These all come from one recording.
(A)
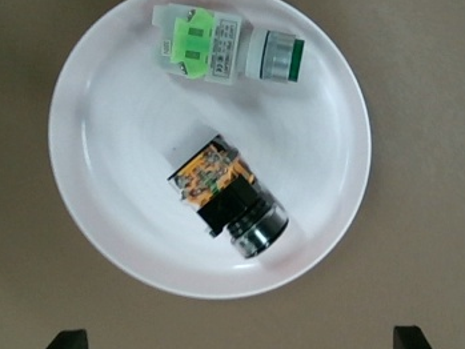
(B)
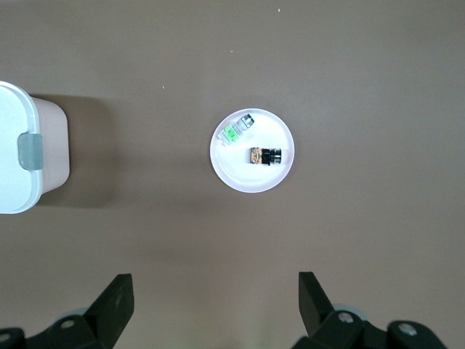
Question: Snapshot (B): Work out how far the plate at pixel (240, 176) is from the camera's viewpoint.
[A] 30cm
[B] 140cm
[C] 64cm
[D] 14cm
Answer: [C] 64cm

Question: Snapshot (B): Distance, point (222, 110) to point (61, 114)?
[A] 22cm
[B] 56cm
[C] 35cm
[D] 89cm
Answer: [C] 35cm

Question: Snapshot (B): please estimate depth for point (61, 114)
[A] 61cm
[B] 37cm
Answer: [A] 61cm

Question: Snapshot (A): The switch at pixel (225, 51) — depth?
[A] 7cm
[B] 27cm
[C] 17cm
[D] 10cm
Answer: [B] 27cm

